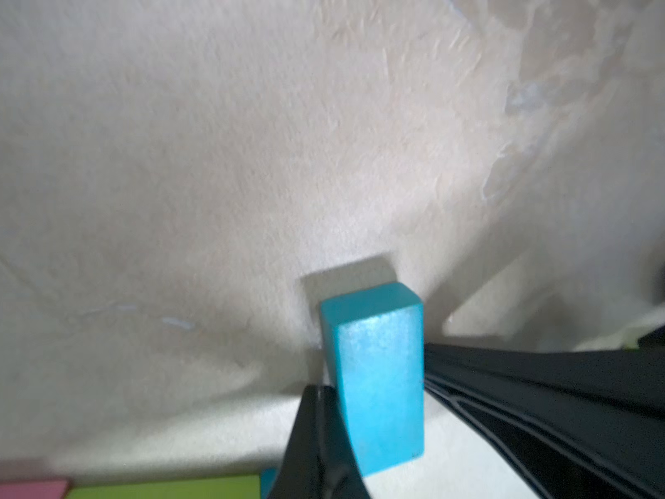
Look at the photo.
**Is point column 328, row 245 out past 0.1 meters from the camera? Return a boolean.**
false

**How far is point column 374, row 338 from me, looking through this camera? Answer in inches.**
about 3.3 inches

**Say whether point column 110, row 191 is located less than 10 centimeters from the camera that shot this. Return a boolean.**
true

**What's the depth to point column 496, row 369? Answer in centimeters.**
about 9.3 centimeters

